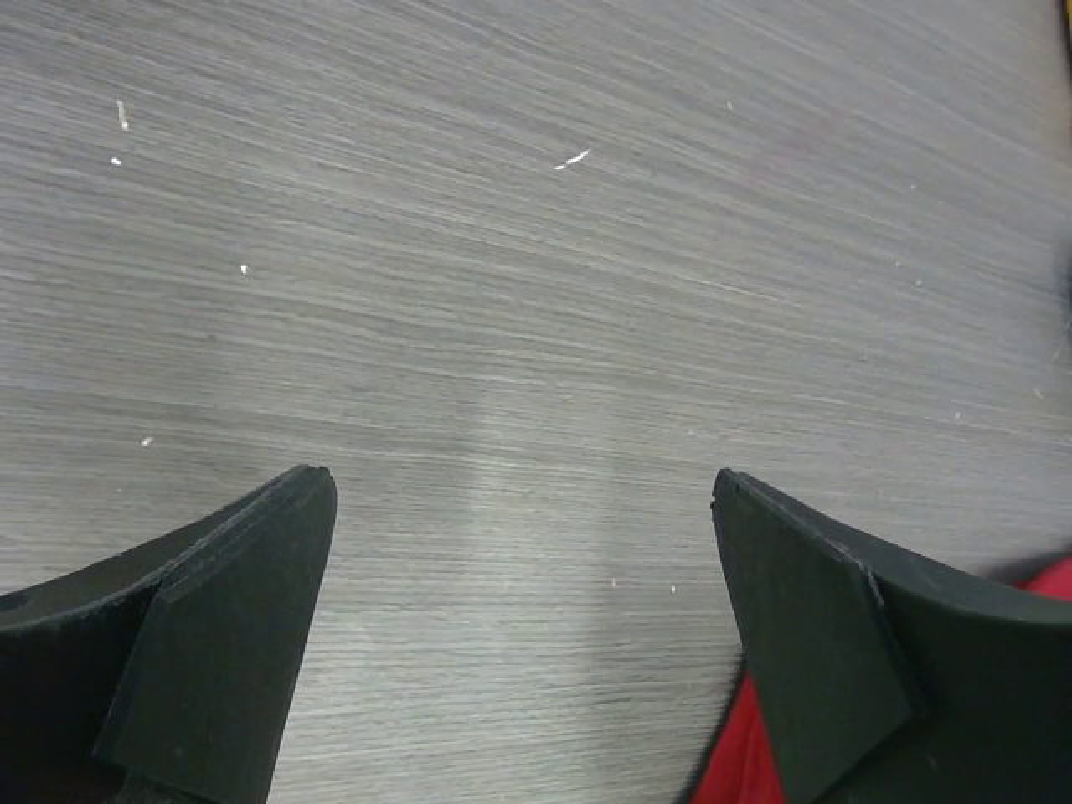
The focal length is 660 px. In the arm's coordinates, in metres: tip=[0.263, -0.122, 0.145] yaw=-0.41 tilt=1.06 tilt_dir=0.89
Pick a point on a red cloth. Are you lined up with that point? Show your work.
Red cloth: at (739, 774)
Spot straight below the gripper: (387, 488)
Offset right in the image ≈ 0.172 m
Offset up in the image ≈ -0.139 m
Image right, in the arm's axes = (cos(yaw), sin(yaw)) = (cos(-0.41), sin(-0.41)) = (0.917, -0.399)
Image up, in the arm's axes = (-sin(yaw), cos(yaw)) = (0.399, 0.917)
Move = offset right × image right + offset up × image up = 0.172 × (0.917, -0.399) + (-0.139) × (0.399, 0.917) = (0.102, -0.196) m
Target = tip + move = (0.263, -0.122) + (0.102, -0.196) = (0.365, -0.318) m
Distance to move = √(0.102² + (-0.196)²) = 0.221 m
Lined up (within 0.02 m)? 0.221 ≥ 0.02, so no
